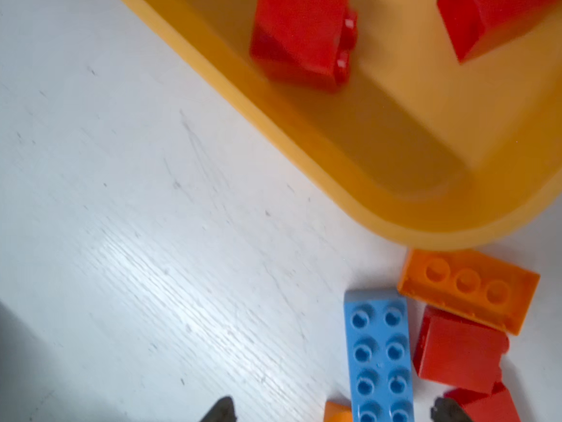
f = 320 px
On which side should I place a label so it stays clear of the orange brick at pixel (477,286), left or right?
Left

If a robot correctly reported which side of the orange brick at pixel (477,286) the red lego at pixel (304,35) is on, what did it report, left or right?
Left

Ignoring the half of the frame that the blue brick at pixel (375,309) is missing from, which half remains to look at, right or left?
Right

